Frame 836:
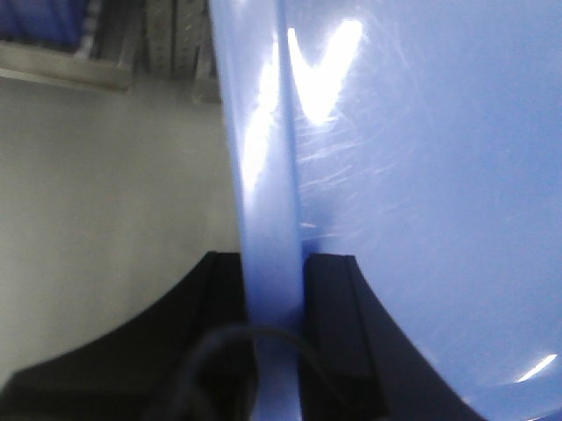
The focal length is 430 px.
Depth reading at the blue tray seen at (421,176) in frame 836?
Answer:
14.3 centimeters.
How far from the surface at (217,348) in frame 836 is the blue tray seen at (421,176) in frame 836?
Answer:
9.6 centimeters.
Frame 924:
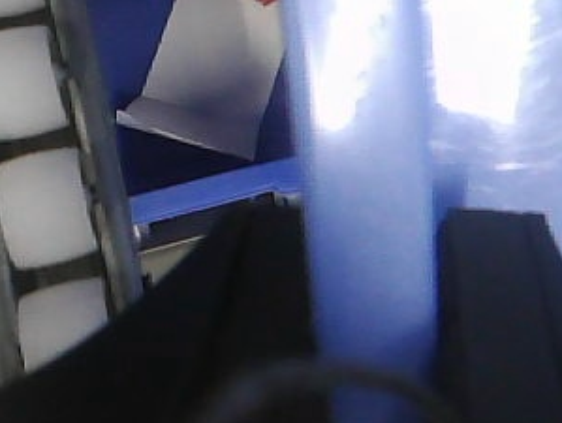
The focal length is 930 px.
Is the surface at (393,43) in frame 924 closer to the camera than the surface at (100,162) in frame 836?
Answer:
Yes.
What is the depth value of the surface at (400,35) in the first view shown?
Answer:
13.5 centimeters.
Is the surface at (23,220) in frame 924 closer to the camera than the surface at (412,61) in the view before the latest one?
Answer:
No.
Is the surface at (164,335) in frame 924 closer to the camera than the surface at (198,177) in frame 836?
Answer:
Yes.
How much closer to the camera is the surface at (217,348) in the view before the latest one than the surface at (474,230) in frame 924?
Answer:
2.6 centimeters.
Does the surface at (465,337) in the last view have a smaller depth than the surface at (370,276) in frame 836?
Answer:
Yes.
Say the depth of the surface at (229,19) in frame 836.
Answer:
8.9 centimeters.
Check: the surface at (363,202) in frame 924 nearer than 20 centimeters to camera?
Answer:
Yes.
